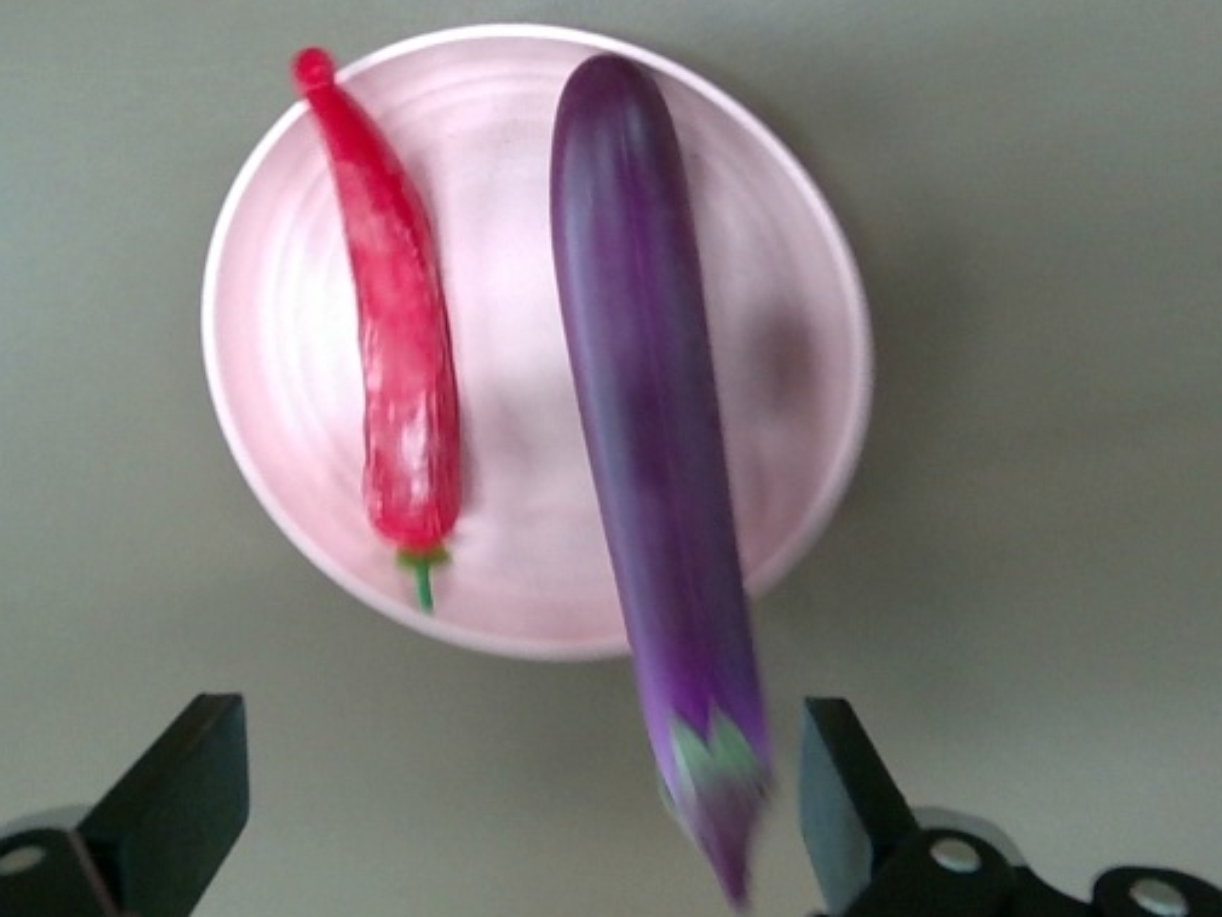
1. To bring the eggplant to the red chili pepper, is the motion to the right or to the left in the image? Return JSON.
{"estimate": "left"}
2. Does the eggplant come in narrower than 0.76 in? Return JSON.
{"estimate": false}
